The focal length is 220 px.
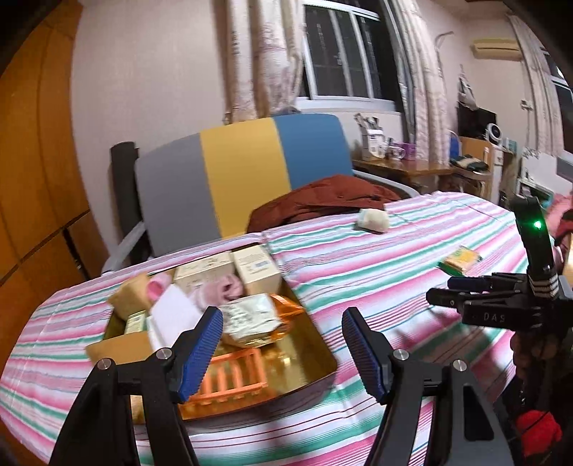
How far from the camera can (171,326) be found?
0.229 meters

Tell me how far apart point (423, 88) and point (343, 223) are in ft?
5.436

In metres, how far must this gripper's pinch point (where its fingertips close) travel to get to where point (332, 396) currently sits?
0.135

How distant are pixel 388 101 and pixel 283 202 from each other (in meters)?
1.530

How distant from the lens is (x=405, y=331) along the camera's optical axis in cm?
22.7

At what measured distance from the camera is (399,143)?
1276 millimetres

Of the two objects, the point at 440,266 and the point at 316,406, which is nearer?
the point at 316,406

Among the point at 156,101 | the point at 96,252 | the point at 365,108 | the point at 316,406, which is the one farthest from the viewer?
the point at 365,108

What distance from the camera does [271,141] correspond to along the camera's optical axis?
992 mm

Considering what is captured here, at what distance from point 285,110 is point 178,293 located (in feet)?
3.811

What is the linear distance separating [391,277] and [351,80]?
5.364 ft

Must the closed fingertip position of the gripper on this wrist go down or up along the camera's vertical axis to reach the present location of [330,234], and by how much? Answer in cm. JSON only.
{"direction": "up", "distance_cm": 7.2}

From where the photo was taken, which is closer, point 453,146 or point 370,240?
point 370,240

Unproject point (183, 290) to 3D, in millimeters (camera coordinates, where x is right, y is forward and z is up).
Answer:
(-148, 304, -61)

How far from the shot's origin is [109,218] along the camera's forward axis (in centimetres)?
113.9

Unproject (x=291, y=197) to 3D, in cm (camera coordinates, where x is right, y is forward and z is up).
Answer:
(3.2, 67.8, 16.7)

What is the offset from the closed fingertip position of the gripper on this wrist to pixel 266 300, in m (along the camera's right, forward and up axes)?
(-0.016, 0.106, -0.020)

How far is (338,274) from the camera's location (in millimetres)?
359

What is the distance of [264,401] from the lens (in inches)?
5.83

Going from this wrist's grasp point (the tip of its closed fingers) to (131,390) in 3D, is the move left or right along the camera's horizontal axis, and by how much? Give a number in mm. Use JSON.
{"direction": "left", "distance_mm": 57}

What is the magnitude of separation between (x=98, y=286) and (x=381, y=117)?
191.1cm

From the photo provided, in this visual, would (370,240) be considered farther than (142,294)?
Yes

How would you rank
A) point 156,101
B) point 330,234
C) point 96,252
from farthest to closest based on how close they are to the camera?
point 96,252 > point 156,101 > point 330,234

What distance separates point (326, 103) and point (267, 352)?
157.3 centimetres

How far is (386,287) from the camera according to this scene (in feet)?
1.008

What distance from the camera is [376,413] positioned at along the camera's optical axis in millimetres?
152

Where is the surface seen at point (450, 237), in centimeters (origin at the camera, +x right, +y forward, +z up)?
(39.9, 40.6, 3.2)
